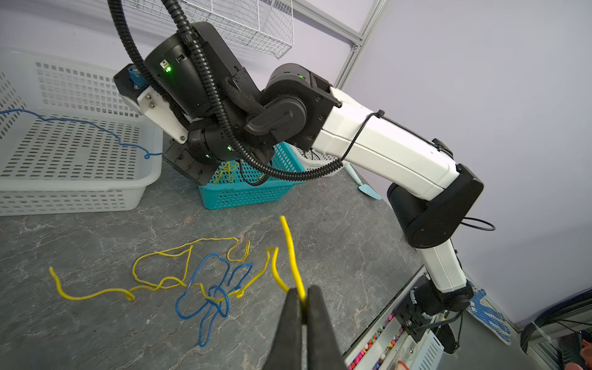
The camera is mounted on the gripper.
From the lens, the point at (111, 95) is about 49 cm away.
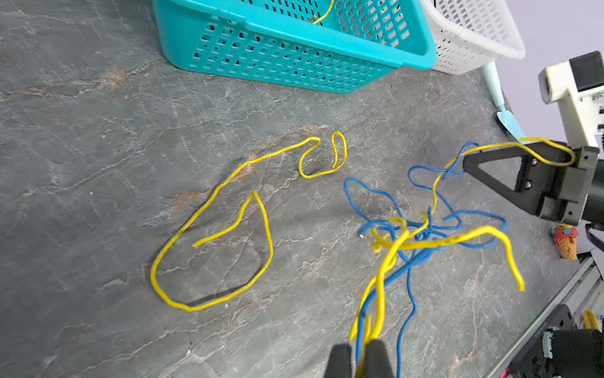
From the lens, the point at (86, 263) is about 21 cm away.
